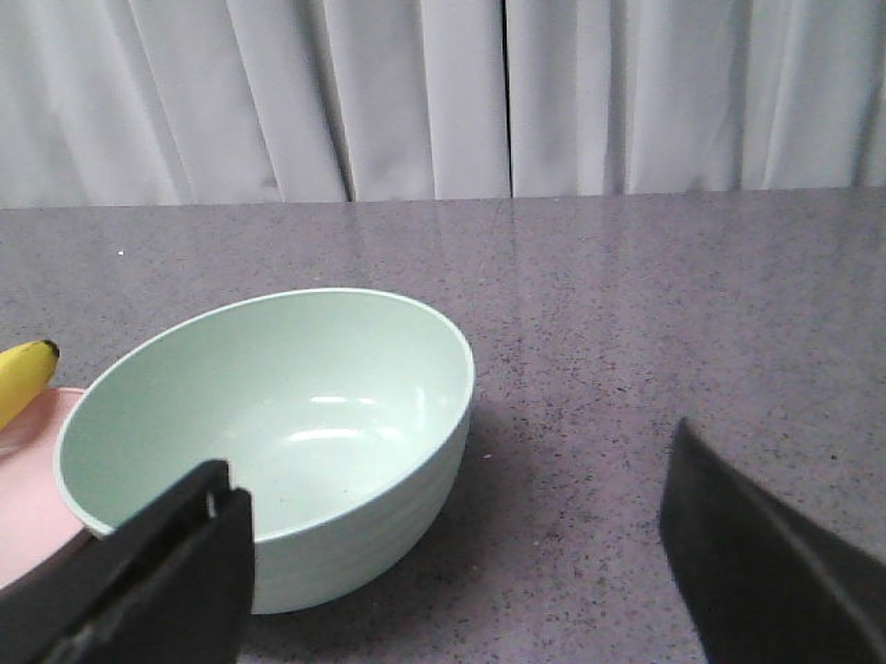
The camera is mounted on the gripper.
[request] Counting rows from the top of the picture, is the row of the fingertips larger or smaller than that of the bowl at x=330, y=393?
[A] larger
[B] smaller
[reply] A
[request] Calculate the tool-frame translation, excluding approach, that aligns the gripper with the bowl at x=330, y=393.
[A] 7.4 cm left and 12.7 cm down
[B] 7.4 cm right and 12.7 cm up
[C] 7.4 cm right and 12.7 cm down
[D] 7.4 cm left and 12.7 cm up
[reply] A
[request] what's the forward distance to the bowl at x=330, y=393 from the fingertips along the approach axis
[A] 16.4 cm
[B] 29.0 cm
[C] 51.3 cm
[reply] B
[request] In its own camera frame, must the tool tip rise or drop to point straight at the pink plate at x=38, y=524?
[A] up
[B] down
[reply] B
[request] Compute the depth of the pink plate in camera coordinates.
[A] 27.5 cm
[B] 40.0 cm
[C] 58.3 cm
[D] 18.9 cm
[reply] B
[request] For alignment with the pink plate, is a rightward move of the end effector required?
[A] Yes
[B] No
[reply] B
